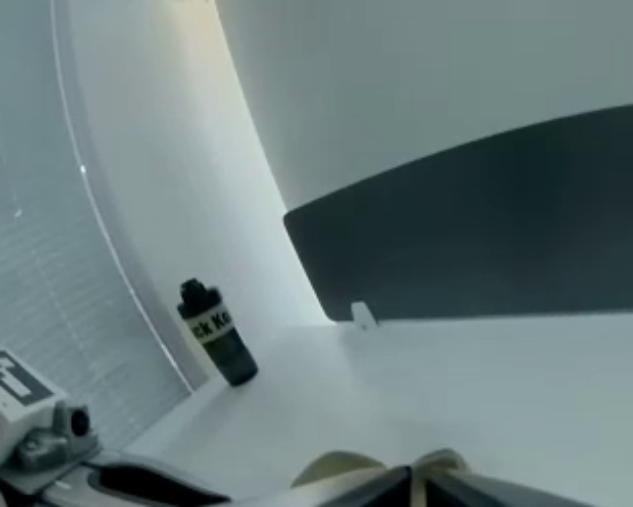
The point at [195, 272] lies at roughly 75.2 centimeters from the camera.
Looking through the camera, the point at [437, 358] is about 37.3 centimeters away.
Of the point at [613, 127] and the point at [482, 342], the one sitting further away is the point at [482, 342].
